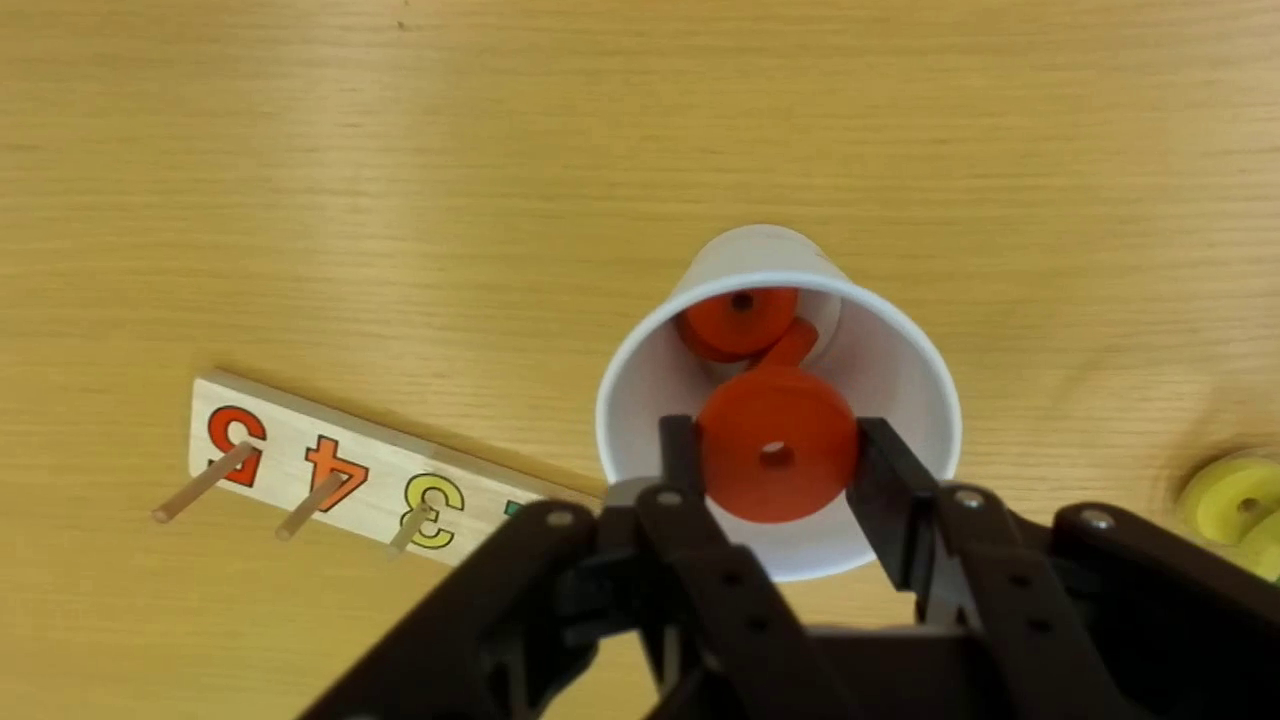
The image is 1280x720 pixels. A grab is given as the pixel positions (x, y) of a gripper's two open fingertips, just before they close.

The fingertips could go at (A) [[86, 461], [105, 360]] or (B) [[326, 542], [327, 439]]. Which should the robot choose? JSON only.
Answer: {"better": "B", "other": "misses"}

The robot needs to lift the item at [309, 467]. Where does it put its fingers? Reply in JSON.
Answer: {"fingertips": [[170, 460], [341, 542]]}

